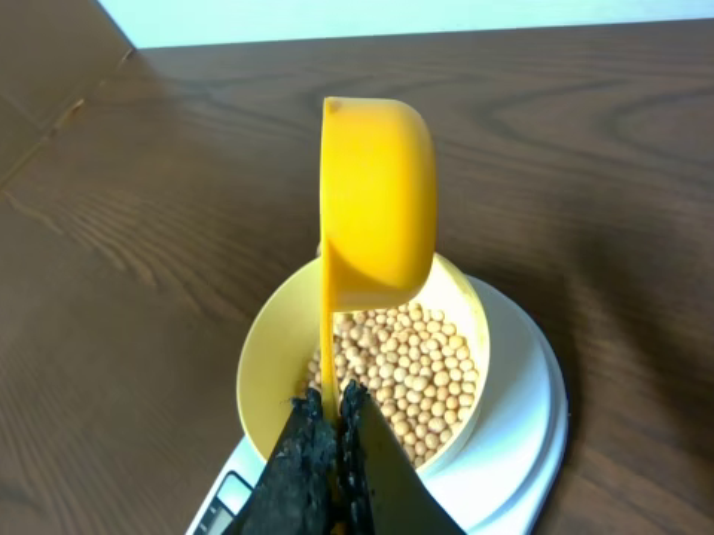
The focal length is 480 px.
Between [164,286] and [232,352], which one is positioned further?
[164,286]

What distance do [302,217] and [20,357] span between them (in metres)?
0.320

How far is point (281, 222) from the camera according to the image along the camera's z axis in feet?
1.348

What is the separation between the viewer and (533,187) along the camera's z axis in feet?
1.080

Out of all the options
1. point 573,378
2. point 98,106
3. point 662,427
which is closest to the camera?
point 662,427

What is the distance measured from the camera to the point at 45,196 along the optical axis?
25.00 inches

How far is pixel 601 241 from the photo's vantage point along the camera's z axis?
0.290 metres

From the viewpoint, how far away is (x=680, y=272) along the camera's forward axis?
263 millimetres

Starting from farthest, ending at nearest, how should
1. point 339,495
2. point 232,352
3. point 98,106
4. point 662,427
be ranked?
1. point 98,106
2. point 232,352
3. point 662,427
4. point 339,495

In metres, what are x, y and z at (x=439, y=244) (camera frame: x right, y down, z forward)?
(0.055, -0.016, 0.333)

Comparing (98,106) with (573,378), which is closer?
(573,378)

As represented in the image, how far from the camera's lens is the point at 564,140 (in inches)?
13.45

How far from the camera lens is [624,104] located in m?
0.339

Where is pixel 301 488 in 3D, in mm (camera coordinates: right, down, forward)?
(-7, 29, 63)

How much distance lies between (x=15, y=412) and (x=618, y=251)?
19.35 inches

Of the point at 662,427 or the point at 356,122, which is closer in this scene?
the point at 356,122

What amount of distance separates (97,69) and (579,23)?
75.3 centimetres

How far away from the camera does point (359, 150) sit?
11.9cm

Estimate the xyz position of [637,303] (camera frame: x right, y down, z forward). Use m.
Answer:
(0.146, 0.019, 0.263)

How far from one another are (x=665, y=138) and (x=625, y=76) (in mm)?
69

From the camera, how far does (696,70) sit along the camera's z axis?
1.088 ft

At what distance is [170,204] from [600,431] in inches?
17.07

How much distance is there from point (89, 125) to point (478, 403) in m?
0.752
